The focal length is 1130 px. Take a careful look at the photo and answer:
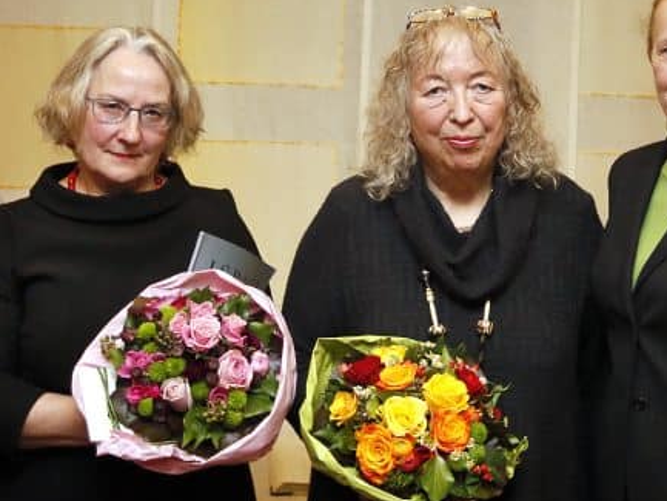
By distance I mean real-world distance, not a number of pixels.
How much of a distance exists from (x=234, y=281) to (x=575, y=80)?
2.32 m

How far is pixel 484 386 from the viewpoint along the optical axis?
6.89 ft

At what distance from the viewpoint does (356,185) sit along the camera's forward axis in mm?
2568

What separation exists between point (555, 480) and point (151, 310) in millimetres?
928

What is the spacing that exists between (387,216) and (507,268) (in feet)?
0.98

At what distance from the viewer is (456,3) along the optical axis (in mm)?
4102

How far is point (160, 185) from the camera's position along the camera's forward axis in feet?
8.27

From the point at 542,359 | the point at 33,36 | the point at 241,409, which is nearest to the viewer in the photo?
the point at 241,409

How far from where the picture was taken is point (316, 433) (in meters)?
2.10

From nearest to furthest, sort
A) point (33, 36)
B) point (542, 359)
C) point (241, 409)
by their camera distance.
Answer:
point (241, 409)
point (542, 359)
point (33, 36)

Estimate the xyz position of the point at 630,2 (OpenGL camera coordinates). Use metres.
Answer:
(1.06, 0.89, -4.10)

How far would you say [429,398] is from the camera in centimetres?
203

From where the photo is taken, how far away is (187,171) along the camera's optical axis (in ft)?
13.4

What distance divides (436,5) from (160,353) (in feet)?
8.10

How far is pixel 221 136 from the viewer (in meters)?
4.12

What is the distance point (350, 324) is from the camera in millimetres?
2450

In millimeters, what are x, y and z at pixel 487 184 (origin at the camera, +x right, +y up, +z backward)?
(341, 147, -2533)

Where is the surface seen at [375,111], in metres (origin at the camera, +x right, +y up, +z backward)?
(0.09, 0.31, -2.58)

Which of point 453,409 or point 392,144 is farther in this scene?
point 392,144

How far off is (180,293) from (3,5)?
2.38 metres

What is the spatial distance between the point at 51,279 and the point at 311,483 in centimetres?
73

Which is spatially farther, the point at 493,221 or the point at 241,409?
the point at 493,221

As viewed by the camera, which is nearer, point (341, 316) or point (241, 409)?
point (241, 409)
